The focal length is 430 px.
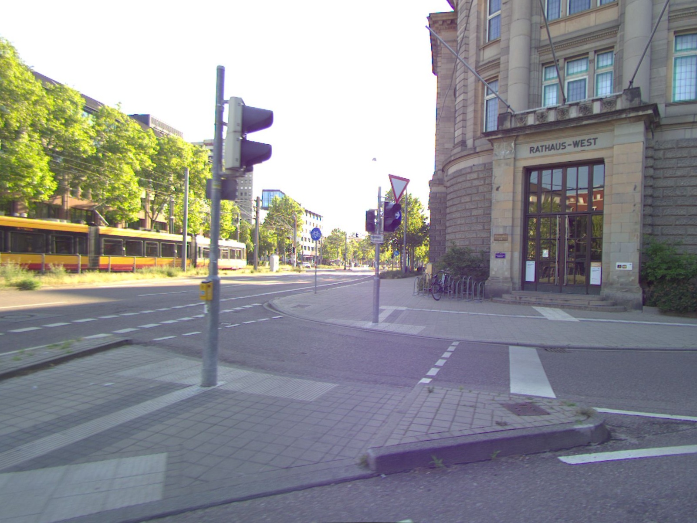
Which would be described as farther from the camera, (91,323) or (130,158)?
(130,158)

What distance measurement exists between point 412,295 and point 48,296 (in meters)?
12.4

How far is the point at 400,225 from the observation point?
6362 centimetres

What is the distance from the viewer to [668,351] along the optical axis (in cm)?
769

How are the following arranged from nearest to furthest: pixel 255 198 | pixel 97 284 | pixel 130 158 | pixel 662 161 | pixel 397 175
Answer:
pixel 397 175 → pixel 662 161 → pixel 97 284 → pixel 255 198 → pixel 130 158

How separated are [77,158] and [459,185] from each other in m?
40.2

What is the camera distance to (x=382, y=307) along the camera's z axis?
13450 mm

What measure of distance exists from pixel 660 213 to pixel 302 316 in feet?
45.5

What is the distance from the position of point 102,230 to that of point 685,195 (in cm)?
3496

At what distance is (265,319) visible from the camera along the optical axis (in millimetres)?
10645

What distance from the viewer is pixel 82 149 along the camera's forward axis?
42.4 metres

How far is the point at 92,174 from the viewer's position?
45.2 m

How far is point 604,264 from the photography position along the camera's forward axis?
15.6m

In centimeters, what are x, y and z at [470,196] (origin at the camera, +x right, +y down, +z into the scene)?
(596, -304, 2062)

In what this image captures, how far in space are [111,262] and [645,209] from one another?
34.0 metres

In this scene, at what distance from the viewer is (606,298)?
49.0 feet

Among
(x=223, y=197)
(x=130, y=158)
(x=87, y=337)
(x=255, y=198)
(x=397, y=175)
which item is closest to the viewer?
(x=223, y=197)

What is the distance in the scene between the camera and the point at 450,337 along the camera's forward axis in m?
9.07

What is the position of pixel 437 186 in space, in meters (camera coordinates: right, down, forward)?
(5.97, -4.80, 28.42)

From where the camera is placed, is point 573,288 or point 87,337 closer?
point 87,337

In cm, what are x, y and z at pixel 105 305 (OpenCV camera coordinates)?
(-651, 115, 1193)

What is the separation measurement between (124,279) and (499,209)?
17658 millimetres
